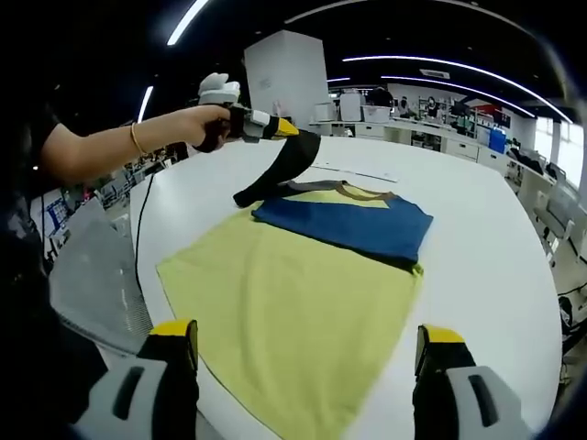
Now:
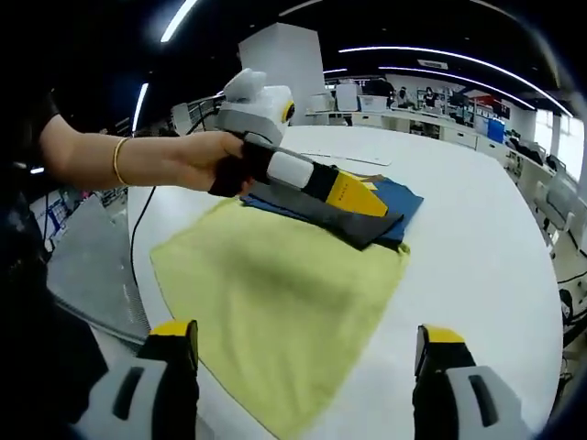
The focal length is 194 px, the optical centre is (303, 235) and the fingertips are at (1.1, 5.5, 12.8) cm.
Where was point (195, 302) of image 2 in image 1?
[208, 318]
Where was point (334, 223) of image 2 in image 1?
[347, 242]
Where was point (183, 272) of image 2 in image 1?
[194, 289]
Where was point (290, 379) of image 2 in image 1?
[311, 398]
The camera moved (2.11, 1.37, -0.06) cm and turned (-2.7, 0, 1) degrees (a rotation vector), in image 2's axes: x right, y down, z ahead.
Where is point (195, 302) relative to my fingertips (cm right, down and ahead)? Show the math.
In image 1: (208, 318)
Lens distortion: too large to triangulate
Depth ≈ 19.7 cm
Right of the camera ≈ -13.0 cm
Down from the camera ≈ 8.1 cm
Offset = (right, down, depth) - fingertips = (-13.0, 8.1, 19.7) - (1.1, 5.5, 12.8) = (-14.1, 2.6, 6.9) cm
Is that point where the fingertips would close? no
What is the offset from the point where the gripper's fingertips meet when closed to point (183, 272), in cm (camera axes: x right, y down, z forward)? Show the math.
In image 1: (194, 289)
Lens distortion: too large to triangulate
Depth ≈ 23.7 cm
Right of the camera ≈ -17.3 cm
Down from the camera ≈ 5.4 cm
Offset = (right, down, depth) - fingertips = (-17.3, 5.4, 23.7) - (1.1, 5.5, 12.8) = (-18.4, -0.1, 10.9) cm
Is that point where the fingertips would close? no
